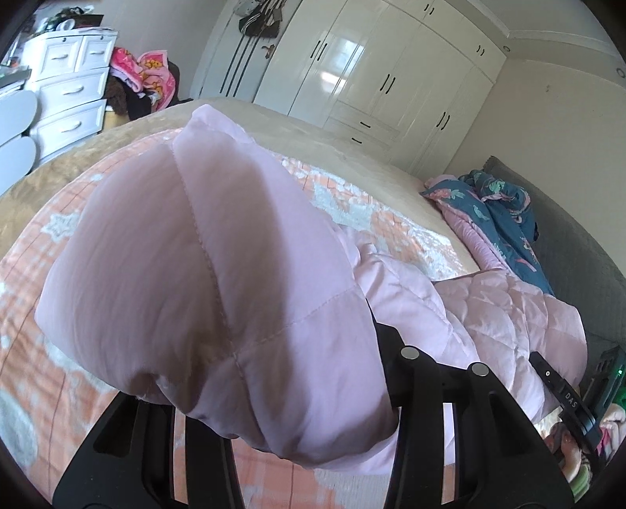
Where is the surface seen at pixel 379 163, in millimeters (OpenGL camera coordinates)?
(428, 580, -1439)

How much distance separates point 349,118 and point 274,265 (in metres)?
2.67

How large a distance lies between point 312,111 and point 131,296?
8.673ft

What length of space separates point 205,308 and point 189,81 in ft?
11.15

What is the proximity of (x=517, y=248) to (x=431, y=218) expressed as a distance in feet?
1.58

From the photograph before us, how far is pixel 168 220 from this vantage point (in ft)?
0.21

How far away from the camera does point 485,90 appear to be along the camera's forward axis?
187.3 cm

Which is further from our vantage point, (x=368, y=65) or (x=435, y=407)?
(x=368, y=65)

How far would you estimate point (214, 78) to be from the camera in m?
2.32

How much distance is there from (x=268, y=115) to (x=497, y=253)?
1.35 metres

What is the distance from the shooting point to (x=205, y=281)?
0.205 feet

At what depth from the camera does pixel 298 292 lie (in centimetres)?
6.7

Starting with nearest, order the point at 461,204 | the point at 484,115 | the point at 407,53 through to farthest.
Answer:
the point at 461,204
the point at 407,53
the point at 484,115

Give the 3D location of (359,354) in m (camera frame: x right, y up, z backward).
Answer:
(0.014, -0.029, -0.067)

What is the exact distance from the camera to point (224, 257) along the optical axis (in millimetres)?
65

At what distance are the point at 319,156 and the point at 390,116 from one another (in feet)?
6.30

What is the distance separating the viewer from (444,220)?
3.761 feet

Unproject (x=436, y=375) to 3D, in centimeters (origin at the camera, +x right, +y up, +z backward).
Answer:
(3.8, -3.7, -6.1)

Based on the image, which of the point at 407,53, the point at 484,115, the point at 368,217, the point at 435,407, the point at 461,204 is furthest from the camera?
the point at 484,115

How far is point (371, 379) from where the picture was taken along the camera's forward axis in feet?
0.21

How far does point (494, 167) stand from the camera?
1661 millimetres

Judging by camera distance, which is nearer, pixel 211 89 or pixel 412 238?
pixel 412 238
